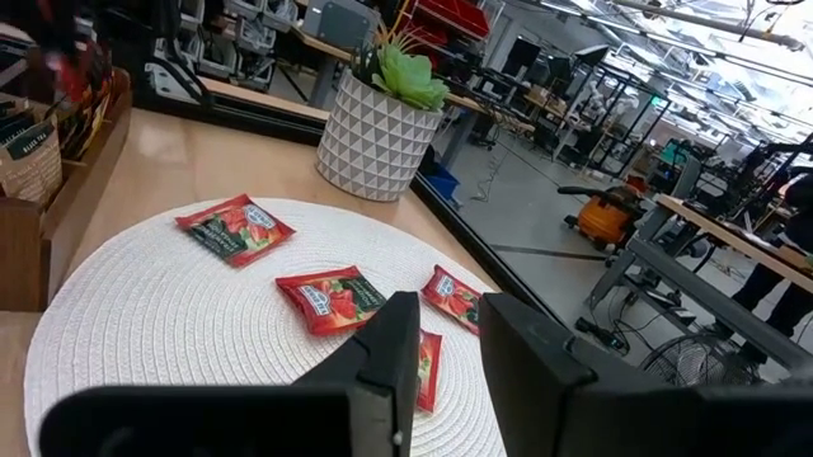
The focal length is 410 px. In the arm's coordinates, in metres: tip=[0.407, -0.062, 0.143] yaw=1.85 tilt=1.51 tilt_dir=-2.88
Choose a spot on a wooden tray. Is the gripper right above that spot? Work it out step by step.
Wooden tray: pixel (41, 234)
Going straight down, the gripper lands: below the image
Gap right in the image ≈ -0.168 m
Gap up in the image ≈ 0.083 m
Image right, in the arm's axes = (cos(yaw), sin(yaw)) = (cos(1.85), sin(1.85)) = (-0.276, 0.961)
Image up, in the arm's axes = (-sin(yaw), cos(yaw)) = (-0.961, -0.276)
Move = gap right × image right + gap up × image up = -0.168 × (-0.276, 0.961) + 0.083 × (-0.961, -0.276) = (-0.033, -0.184) m
Goal = tip + move = (0.407, -0.062) + (-0.033, -0.184) = (0.374, -0.246) m
Distance to move = √((-0.033)² + (-0.184)²) = 0.187 m
Lined up (within 0.02 m)? 0.187 ≥ 0.02, so no
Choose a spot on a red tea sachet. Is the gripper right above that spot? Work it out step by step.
Red tea sachet: pixel (235, 229)
Going straight down, the gripper lands: below the image
Gap right in the image ≈ -0.115 m
Gap up in the image ≈ 0.212 m
Image right, in the arm's axes = (cos(yaw), sin(yaw)) = (cos(1.85), sin(1.85)) = (-0.276, 0.961)
Image up, in the arm's axes = (-sin(yaw), cos(yaw)) = (-0.961, -0.276)
Move = gap right × image right + gap up × image up = -0.115 × (-0.276, 0.961) + 0.212 × (-0.961, -0.276) = (-0.172, -0.169) m
Goal = tip + move = (0.407, -0.062) + (-0.172, -0.169) = (0.235, -0.231) m
Distance to move = √((-0.172)² + (-0.169)²) = 0.241 m
Lined up (within 0.02 m)? 0.241 ≥ 0.02, so no
